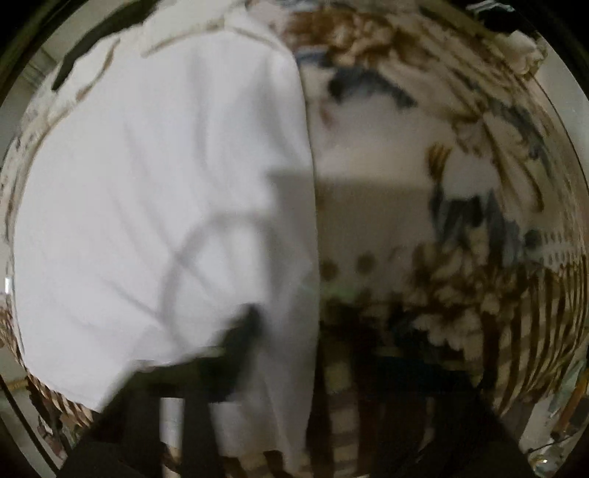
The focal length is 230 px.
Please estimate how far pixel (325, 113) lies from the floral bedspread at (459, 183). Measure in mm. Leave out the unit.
66
